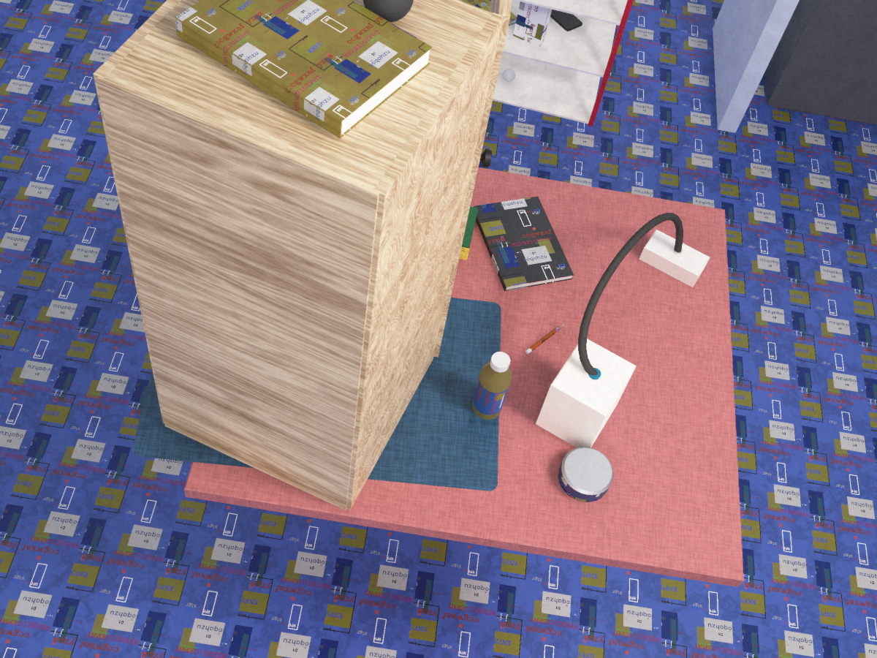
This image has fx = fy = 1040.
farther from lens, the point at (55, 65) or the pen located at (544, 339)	point at (55, 65)
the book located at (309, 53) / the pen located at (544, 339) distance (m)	0.86
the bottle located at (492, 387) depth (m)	1.65
